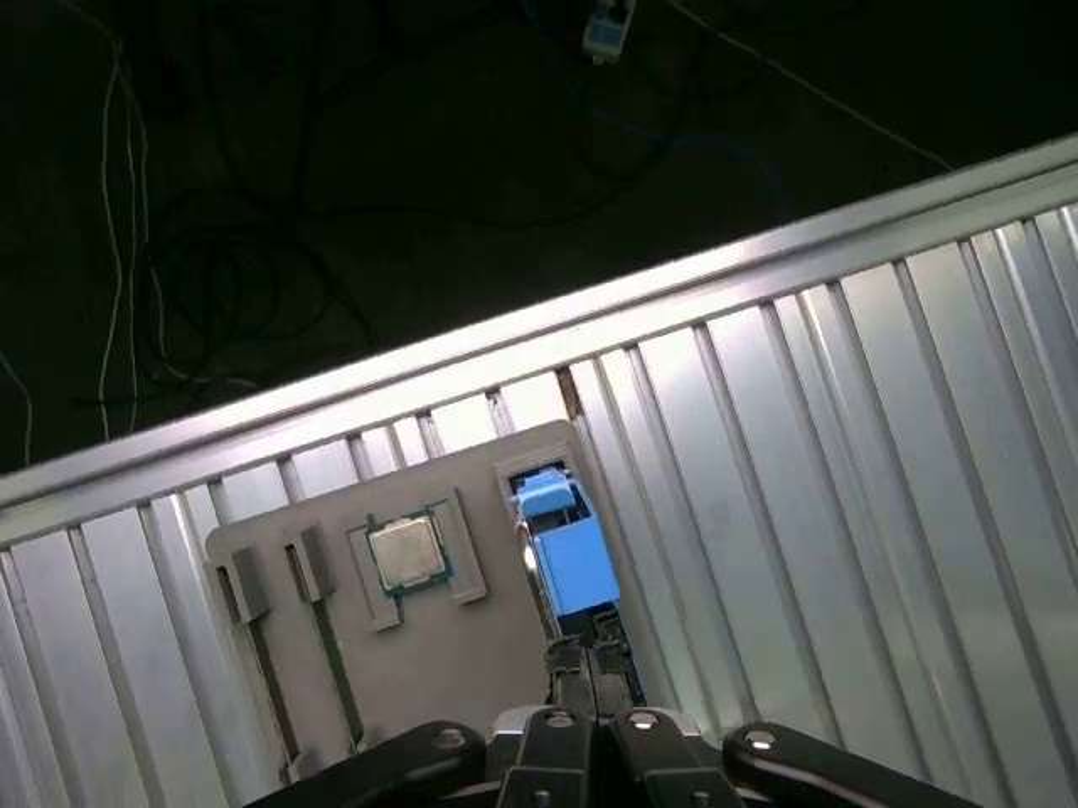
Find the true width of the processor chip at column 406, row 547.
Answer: Roughly 34 mm.
